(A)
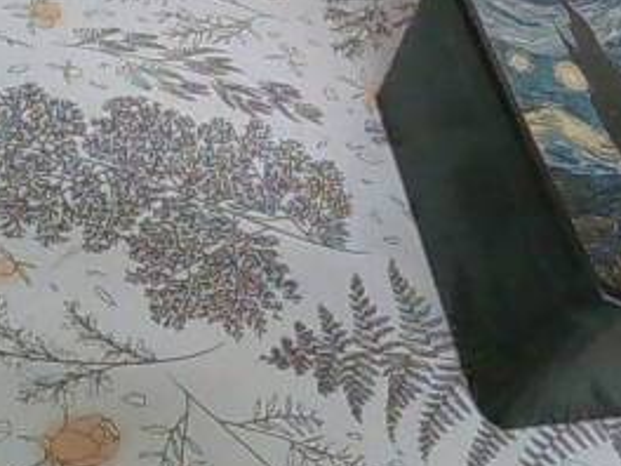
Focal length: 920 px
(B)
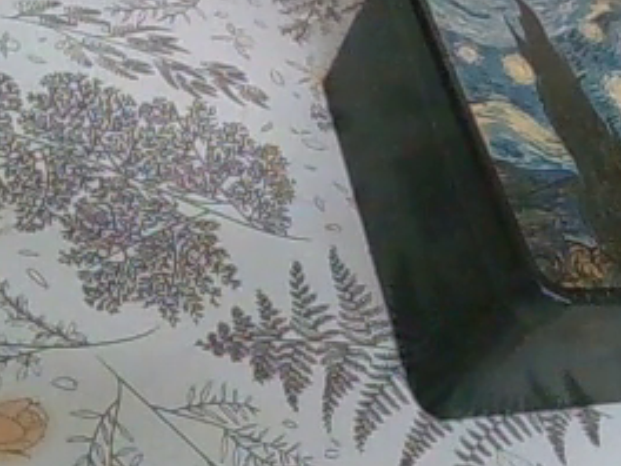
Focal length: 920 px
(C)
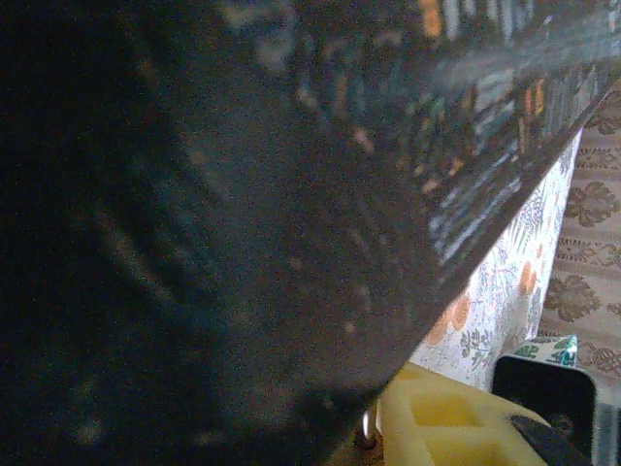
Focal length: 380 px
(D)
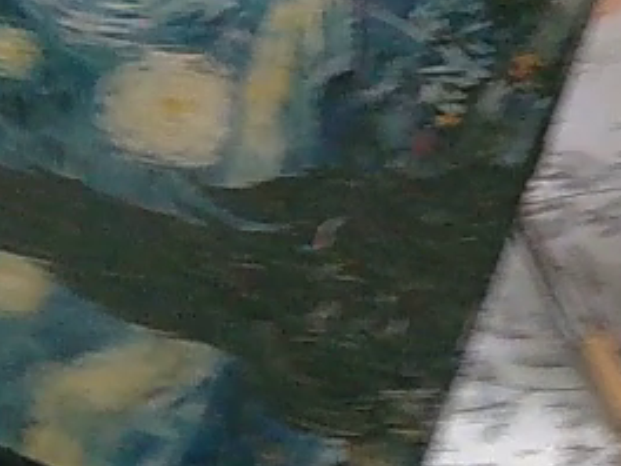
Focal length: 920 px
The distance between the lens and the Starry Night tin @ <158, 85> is 8.9in.
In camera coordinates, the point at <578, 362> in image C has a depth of 20.3in.
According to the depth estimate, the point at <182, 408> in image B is 12.0in from the camera.
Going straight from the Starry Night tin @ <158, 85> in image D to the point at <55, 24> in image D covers 1.1in.
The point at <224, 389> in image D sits 8.1in from the camera.
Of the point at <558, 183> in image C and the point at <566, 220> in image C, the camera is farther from the point at <566, 220> in image C.
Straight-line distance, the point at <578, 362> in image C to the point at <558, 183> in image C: 10.0in.
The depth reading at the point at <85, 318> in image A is 12.4in.
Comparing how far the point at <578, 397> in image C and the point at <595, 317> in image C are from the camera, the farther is the point at <595, 317> in image C.
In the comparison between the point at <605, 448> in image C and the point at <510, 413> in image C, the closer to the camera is the point at <510, 413> in image C.
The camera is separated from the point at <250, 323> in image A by 13.0in.
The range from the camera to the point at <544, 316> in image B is 10.8in.
